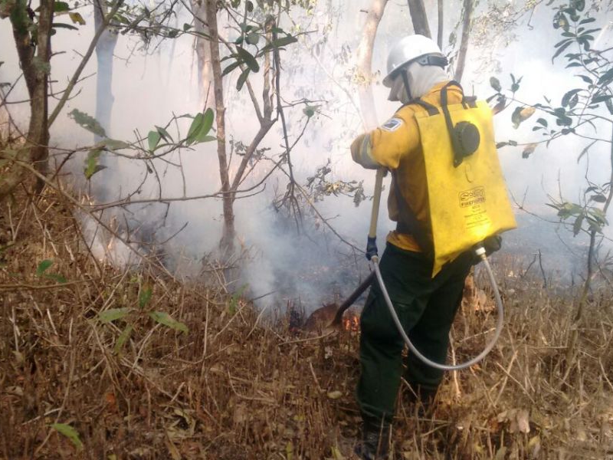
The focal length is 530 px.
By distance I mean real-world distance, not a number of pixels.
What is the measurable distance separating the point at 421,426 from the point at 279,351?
3.06 feet

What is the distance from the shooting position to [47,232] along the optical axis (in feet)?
9.66

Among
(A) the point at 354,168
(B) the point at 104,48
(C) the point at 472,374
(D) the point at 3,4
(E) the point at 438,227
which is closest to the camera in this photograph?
(D) the point at 3,4

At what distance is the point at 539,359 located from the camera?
2894 mm

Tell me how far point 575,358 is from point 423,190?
61.6 inches

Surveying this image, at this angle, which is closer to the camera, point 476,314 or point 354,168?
point 476,314

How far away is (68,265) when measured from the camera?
10.2 ft

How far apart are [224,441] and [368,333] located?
0.79 m

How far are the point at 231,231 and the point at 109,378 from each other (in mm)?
2307

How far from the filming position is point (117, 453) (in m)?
2.11

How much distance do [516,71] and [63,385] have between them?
17.8 m

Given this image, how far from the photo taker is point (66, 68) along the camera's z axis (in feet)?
26.9

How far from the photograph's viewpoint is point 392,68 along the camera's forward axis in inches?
101

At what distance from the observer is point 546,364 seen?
120 inches

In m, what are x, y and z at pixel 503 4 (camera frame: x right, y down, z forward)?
(4.32, -4.92, 11.37)

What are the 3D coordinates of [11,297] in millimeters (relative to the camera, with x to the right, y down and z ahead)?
(-1444, 333, 2680)

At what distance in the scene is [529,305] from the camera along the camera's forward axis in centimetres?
349

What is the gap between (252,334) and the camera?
3226 mm

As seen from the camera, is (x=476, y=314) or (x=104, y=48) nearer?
(x=476, y=314)

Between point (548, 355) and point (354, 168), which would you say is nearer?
point (548, 355)

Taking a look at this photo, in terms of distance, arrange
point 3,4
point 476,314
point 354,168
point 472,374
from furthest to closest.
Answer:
point 354,168, point 476,314, point 472,374, point 3,4

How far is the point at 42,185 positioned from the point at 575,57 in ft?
11.6

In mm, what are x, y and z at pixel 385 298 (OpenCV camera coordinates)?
(346, 297, 2280)
